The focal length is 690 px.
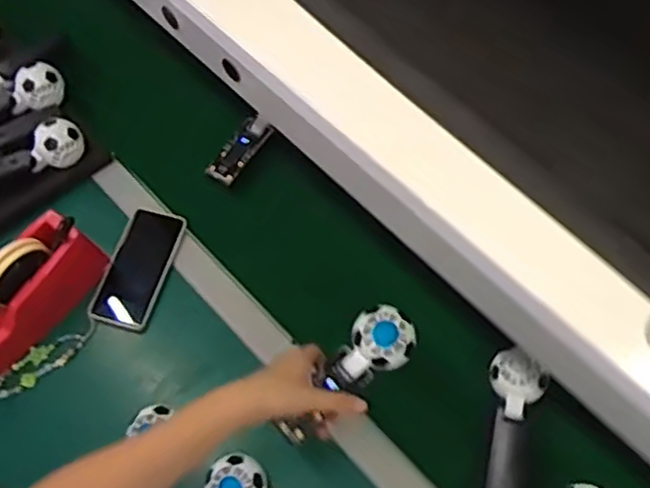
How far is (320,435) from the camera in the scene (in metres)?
0.707

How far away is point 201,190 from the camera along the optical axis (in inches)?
39.74

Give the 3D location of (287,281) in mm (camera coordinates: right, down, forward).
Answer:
(-58, 58, 1061)

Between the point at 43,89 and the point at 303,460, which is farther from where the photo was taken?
the point at 43,89

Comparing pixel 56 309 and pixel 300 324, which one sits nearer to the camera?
pixel 56 309

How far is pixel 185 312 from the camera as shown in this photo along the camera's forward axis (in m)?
0.898

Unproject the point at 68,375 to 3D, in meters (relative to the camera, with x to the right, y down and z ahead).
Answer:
(-0.320, 0.164, 0.853)

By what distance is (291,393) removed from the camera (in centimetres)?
65.0

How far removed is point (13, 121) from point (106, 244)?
21.8 centimetres

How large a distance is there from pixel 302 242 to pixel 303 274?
5.4 centimetres

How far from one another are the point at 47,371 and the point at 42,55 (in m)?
0.458

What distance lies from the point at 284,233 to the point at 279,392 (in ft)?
1.372

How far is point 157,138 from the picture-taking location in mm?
969

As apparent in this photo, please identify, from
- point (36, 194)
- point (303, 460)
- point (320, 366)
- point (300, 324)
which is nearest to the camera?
point (320, 366)

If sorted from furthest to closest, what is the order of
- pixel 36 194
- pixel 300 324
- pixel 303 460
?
1. pixel 300 324
2. pixel 36 194
3. pixel 303 460

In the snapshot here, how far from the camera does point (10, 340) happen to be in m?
0.827

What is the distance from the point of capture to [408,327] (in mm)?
709

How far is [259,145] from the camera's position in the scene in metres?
0.965

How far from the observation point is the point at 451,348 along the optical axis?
0.987m

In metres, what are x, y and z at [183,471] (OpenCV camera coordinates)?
(-0.122, 0.195, 0.589)

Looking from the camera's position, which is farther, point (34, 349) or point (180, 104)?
point (180, 104)

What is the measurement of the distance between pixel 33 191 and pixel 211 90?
0.283 m

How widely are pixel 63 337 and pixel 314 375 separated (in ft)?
1.193
